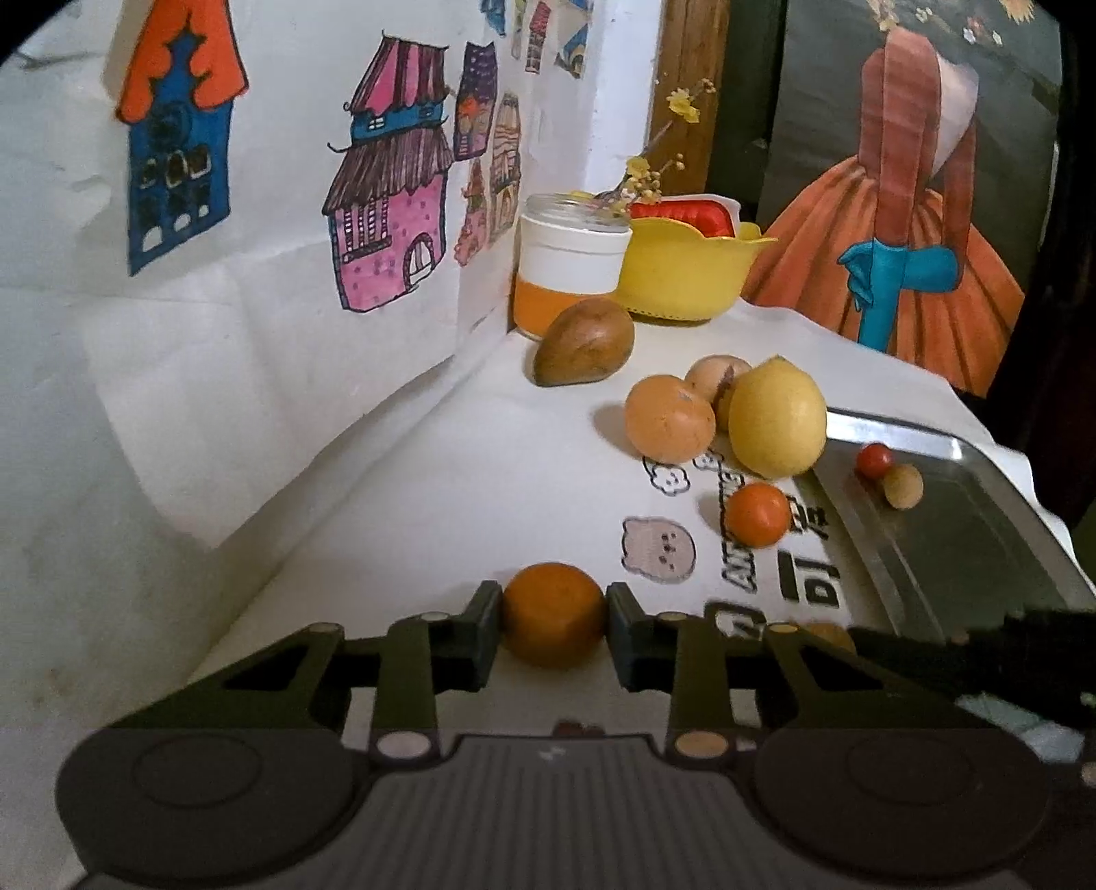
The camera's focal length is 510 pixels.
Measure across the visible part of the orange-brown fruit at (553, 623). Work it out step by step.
Physical size ≈ 3.2 cm
Edges: (553, 563), (553, 668)
Size in pixels = 668 − 563 = 105 px
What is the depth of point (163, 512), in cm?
9.7
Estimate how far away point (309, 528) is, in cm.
18.4
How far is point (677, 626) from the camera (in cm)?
10.2
